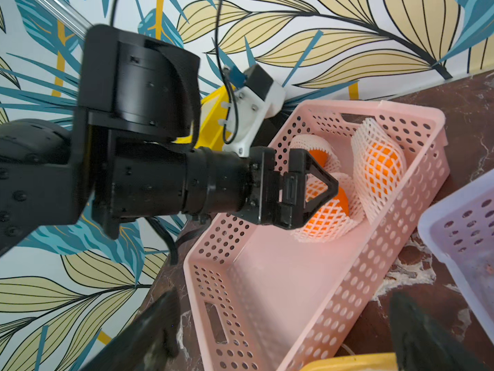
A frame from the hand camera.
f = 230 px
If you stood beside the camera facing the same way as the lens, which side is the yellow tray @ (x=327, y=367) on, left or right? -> right
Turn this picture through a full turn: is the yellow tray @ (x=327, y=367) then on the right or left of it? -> right
